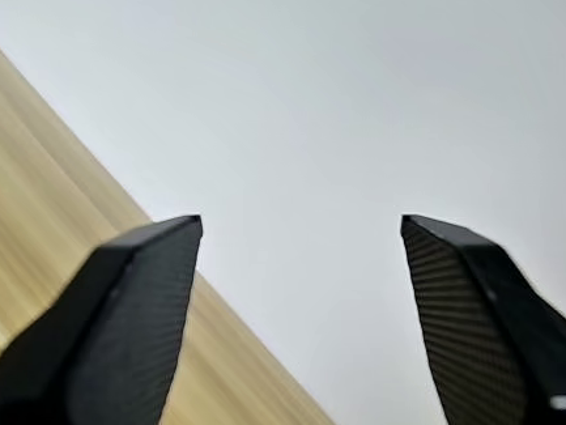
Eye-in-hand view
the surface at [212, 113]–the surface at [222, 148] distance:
5.1 centimeters.
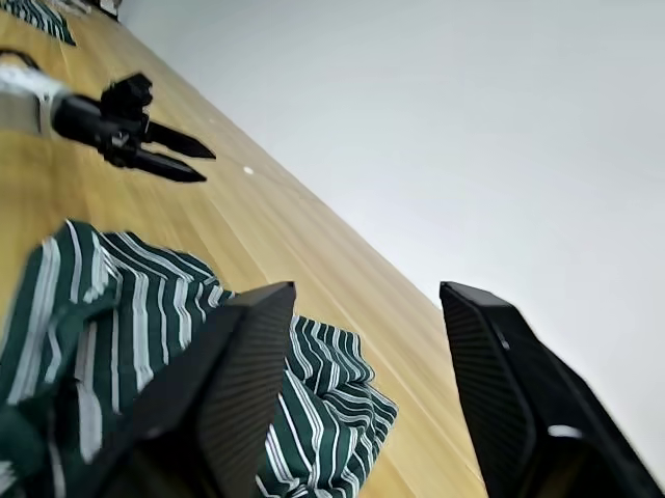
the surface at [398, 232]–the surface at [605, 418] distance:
78.0 centimeters.
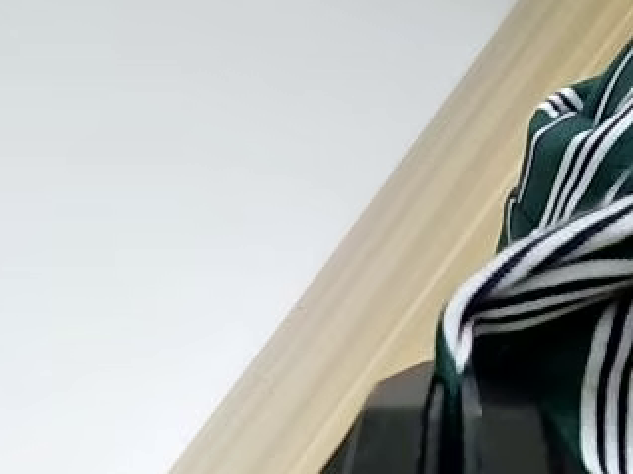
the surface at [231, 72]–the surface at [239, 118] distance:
4.4 centimeters.
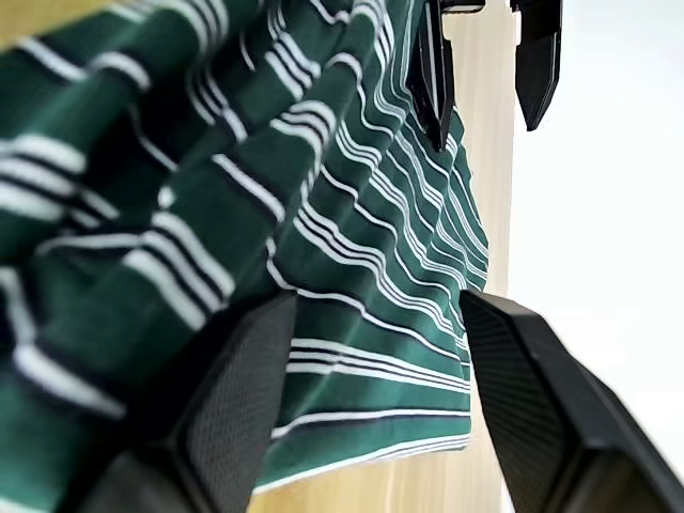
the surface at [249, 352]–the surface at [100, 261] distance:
4.0 centimeters.
